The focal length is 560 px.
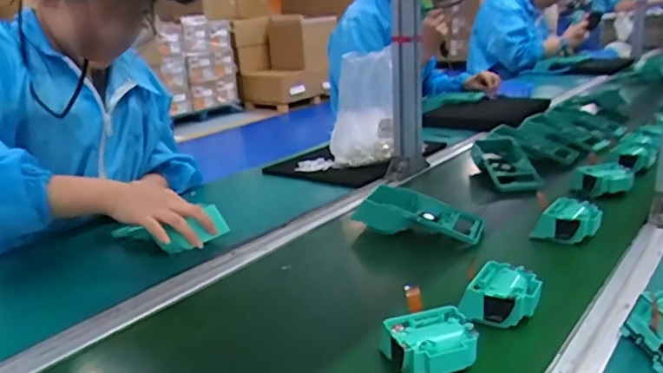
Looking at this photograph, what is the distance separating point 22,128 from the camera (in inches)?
32.29

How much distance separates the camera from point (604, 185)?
0.939 meters

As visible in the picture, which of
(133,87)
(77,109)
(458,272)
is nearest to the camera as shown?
(458,272)

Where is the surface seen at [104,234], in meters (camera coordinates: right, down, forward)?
(-0.348, 0.074, 0.856)

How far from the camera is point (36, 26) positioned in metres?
0.872

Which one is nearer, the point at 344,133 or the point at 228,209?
the point at 228,209

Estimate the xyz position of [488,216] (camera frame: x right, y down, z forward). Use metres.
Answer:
(0.283, 0.054, 1.008)

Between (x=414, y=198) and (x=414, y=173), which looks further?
(x=414, y=173)

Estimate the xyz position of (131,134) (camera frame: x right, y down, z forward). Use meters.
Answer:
(-0.354, -0.091, 0.989)

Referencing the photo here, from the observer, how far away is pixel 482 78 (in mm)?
1784

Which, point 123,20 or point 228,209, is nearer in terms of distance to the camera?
point 123,20

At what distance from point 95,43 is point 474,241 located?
2.136ft

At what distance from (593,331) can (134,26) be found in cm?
74.9

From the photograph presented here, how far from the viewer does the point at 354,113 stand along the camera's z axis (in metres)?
1.164

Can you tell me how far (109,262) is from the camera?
80.1cm

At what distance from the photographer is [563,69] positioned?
2504 millimetres

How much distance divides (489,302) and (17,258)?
0.685m

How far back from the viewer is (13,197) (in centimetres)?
66.9

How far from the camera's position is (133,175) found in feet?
3.164

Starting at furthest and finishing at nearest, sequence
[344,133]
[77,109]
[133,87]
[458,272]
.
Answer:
[344,133]
[133,87]
[77,109]
[458,272]

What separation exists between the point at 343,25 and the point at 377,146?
29.39 inches

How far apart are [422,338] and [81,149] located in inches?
25.54

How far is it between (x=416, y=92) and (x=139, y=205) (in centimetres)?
59.0
